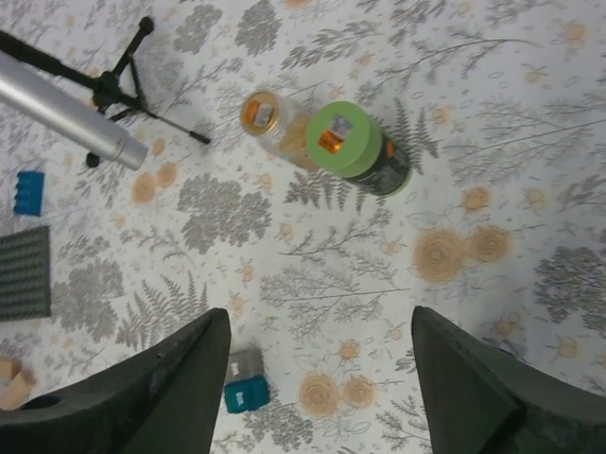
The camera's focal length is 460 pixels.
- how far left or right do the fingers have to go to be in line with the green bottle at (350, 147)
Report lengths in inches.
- My estimate is 0.8 inches to the right.
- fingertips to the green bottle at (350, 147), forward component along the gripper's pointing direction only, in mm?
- 181 millimetres from the fingertips.
